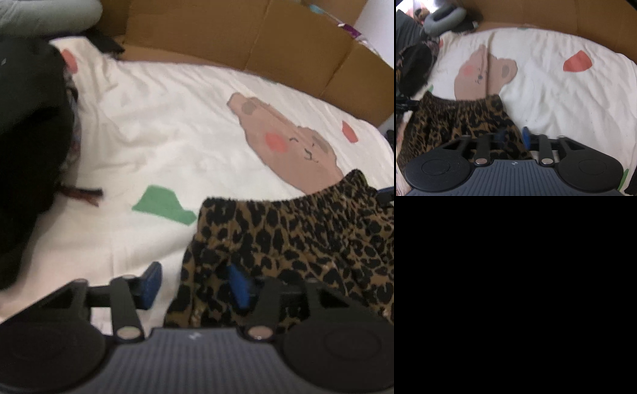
need distance the surface at 430,73 to the bed sheet located at 561,98
Roughly is fine. Write numbers in words.
Forty-nine centimetres.
Depth reading at the surface at 472,12? Roughly is fine. Write numbers in words.
Forty-four centimetres.
is the bed sheet located at 561,98 behind the surface at 584,132 depth-wise
Yes.
In this picture, how far from the camera is the leopard-print garment located at 459,118? Roughly is fine. Write numbers in words.
Eighteen centimetres.
If you measured from the camera, would the surface at 469,182 or the surface at 538,102 be closer?
The surface at 469,182.
Let me know the depth of the surface at 430,73. Roughly is fine. Write numbers in words.
Thirty-six centimetres.
Depth of the surface at 446,59 from the viewer? Roughly is fine. Write numbers in words.
Thirty-six centimetres.
